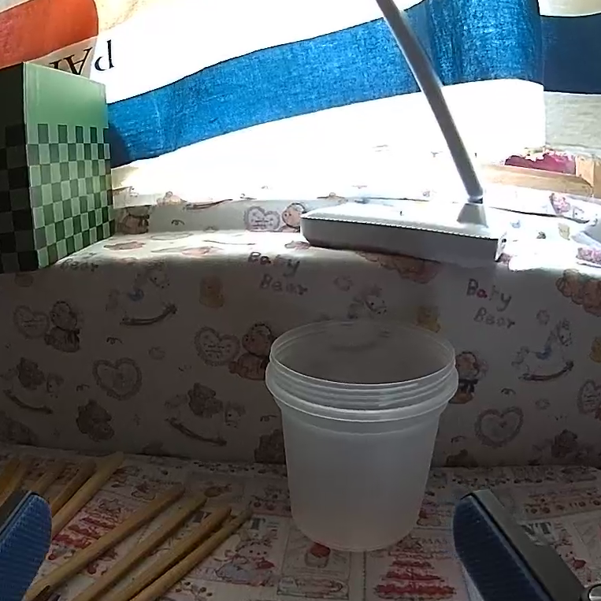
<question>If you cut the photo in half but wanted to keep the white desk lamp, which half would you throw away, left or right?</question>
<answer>left</answer>
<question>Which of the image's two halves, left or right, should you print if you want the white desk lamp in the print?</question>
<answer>right</answer>
